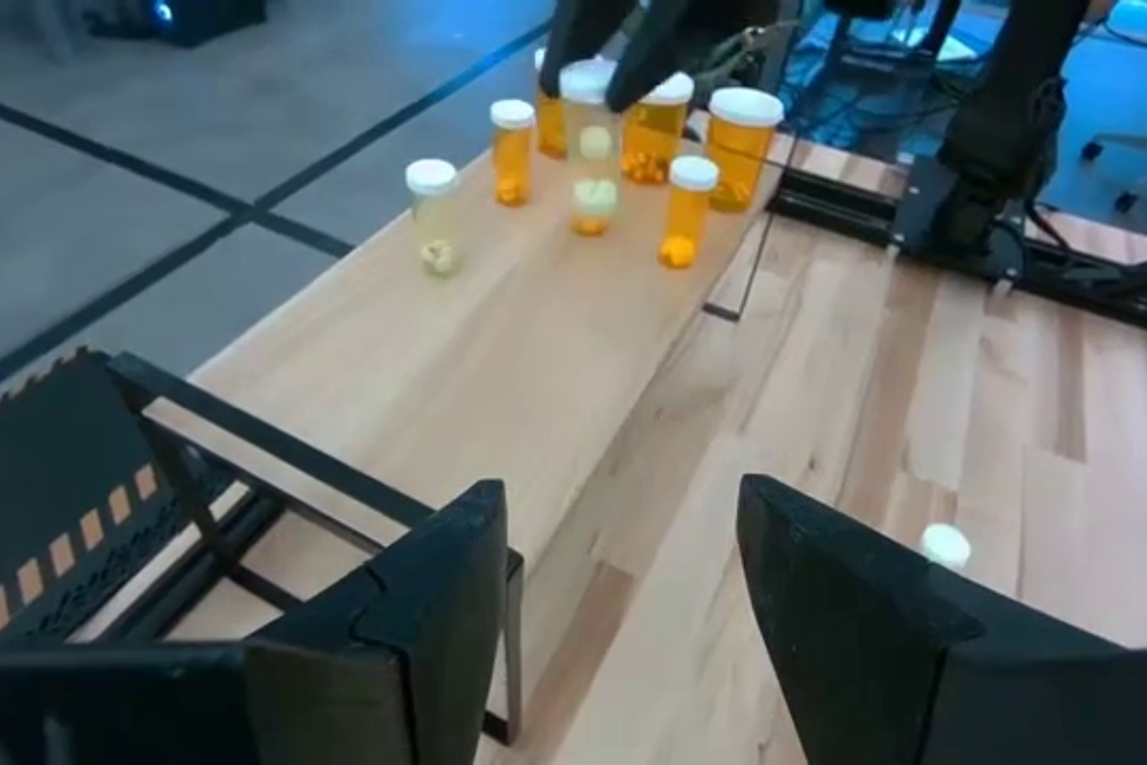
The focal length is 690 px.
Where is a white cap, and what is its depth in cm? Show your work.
Location: (748, 107)
Edges: (710, 107), (782, 107)
Apparent size = 782 - 710 = 72 px
Actual size ~ 4.6 cm
Depth = focal length * actual size / apparent size = 690 * 4.6 / 72 = 44.1 cm
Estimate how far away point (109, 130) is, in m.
2.483
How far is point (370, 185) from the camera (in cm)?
233.0
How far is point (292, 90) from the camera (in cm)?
278.2
